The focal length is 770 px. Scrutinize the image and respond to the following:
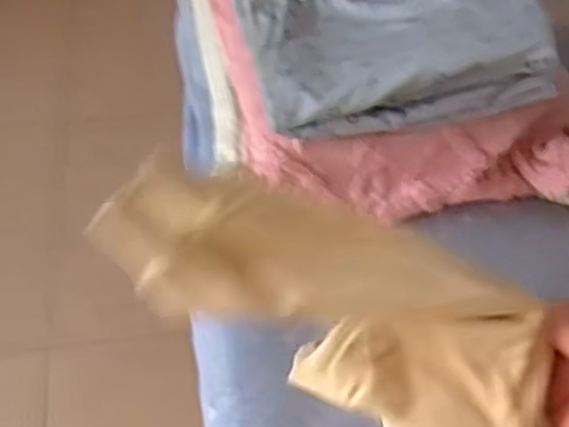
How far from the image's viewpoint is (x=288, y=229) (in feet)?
1.53

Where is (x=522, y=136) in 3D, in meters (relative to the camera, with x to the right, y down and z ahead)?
(0.218, -0.070, 0.719)

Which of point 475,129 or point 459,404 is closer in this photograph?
point 459,404

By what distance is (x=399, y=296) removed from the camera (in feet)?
1.58

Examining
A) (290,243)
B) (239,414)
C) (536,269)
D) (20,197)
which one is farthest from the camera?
(20,197)

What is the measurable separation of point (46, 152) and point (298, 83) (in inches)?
57.05

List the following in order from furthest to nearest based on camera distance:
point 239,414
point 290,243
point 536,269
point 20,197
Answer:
point 20,197 > point 536,269 > point 239,414 > point 290,243

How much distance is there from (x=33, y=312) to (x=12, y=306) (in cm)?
5.2

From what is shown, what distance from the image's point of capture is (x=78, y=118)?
2.02m

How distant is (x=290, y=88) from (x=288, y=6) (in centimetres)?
12.3

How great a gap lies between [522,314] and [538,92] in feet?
0.84

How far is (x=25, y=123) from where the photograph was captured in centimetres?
201.6

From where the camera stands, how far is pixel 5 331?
1.81 m

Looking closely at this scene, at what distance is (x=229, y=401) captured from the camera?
25.19 inches

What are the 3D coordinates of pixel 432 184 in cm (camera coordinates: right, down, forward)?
(13.3, -2.6, 70.1)

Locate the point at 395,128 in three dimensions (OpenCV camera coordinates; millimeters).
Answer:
(97, -74, 687)

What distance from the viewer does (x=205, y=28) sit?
0.86 meters

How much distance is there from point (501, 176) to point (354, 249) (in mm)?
301

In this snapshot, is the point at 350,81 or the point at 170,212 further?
the point at 350,81

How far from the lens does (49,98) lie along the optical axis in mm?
2039

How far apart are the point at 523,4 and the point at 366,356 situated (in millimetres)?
347

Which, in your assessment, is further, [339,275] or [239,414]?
[239,414]

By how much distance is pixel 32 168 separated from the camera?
1972mm
